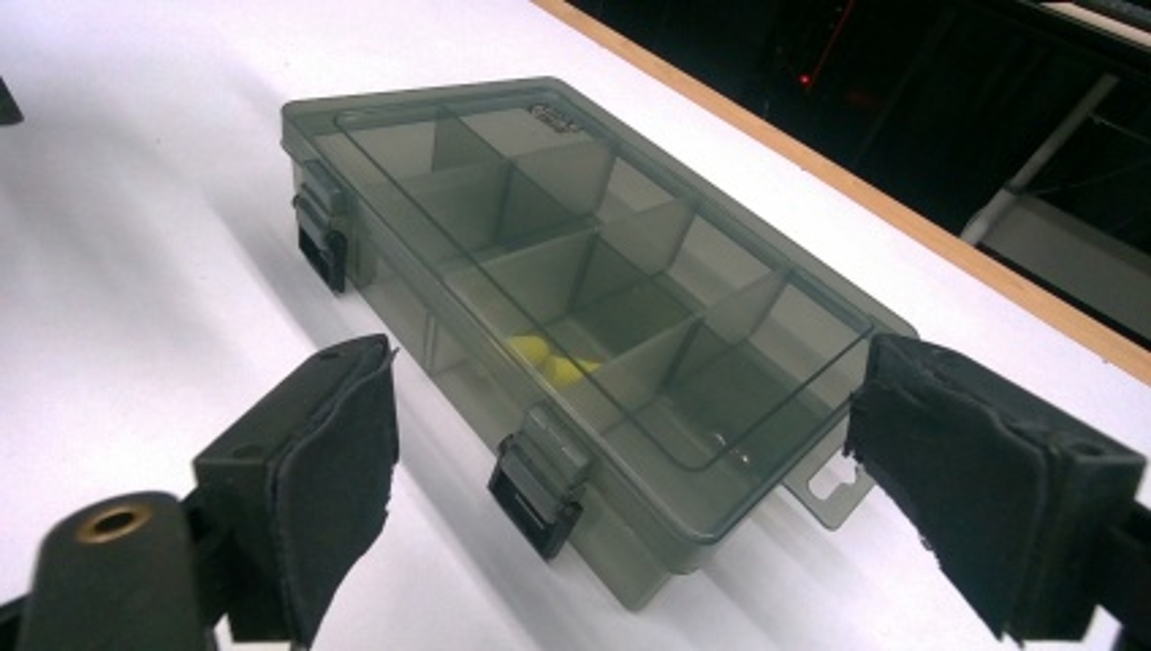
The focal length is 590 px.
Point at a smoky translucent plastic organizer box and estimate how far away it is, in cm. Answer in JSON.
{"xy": [541, 207], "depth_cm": 22.0}
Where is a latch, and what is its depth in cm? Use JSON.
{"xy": [544, 462], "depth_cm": 14.3}
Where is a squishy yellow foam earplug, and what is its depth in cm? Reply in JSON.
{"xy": [530, 345], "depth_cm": 15.2}
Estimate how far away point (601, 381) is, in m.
0.16
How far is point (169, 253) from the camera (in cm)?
20.5
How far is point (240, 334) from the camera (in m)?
0.19
